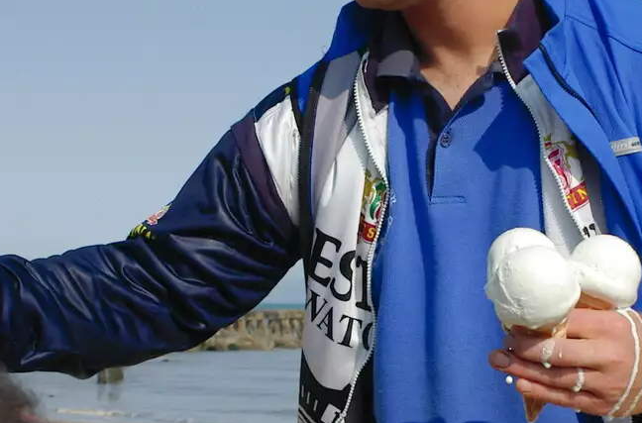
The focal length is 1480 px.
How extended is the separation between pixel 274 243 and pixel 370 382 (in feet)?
1.65

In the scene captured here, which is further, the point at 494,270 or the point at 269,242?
the point at 269,242

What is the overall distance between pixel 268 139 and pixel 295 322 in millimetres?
67386

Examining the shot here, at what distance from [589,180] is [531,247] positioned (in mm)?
464

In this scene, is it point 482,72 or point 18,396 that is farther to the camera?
point 482,72

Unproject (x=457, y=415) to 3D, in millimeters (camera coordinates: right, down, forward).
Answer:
(280, 419, 3034)

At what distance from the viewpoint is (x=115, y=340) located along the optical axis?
11.4 feet

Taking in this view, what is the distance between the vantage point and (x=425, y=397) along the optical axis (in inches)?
121

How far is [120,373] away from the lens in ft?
158

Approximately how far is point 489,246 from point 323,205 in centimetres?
43

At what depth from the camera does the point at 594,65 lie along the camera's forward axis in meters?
3.10

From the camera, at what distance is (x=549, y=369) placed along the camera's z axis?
8.55 feet

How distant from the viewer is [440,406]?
3.05 meters

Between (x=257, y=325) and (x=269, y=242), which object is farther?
(x=257, y=325)

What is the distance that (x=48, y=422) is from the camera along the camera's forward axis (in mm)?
1806

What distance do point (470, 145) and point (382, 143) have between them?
0.67 feet

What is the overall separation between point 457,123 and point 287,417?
98.4 feet

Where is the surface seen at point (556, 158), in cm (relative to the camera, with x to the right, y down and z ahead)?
(49, -11, 308)

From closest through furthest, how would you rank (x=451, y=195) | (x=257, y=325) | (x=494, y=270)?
1. (x=494, y=270)
2. (x=451, y=195)
3. (x=257, y=325)

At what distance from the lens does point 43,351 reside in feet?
11.2

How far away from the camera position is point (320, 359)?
10.8ft

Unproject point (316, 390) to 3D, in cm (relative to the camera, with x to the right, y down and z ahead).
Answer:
(-1, 40, 330)

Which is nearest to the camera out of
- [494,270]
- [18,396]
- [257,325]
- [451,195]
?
[18,396]
